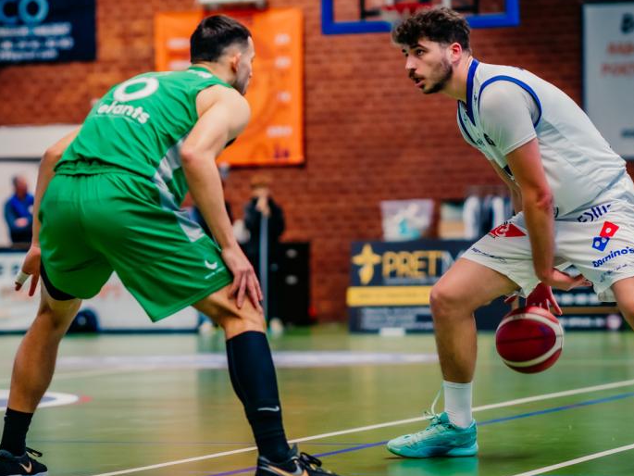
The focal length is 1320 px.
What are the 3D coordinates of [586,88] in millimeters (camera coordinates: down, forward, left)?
(-2308, 20294, -4157)

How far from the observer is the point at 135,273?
4.83 m

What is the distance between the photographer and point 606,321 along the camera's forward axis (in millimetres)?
16868

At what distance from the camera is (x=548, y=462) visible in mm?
5634

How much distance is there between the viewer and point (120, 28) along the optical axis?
22.3 m

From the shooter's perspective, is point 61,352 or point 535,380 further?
point 61,352

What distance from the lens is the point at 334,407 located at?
326 inches

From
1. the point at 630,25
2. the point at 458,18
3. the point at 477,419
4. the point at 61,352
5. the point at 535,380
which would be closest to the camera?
the point at 458,18

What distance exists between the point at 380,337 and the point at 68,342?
390 centimetres

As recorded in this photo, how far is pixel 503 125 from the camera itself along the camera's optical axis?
538 centimetres

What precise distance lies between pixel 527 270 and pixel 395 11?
1220 centimetres

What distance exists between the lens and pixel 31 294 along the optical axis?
19.7 ft

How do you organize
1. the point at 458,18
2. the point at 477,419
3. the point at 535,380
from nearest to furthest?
1. the point at 458,18
2. the point at 477,419
3. the point at 535,380

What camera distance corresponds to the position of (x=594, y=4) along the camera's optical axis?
20.4 m

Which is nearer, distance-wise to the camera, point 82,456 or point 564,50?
point 82,456

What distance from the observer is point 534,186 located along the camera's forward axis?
17.5ft

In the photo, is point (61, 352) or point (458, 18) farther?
point (61, 352)

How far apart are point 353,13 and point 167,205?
15.3m

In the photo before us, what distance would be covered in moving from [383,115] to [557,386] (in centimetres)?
1230

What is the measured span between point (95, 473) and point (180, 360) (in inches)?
286

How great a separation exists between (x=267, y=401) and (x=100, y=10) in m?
18.5

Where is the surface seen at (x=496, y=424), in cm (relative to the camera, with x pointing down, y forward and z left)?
(101, 711, -97)

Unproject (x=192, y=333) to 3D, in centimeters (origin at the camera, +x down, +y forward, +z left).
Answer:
(131, 1820, 170)
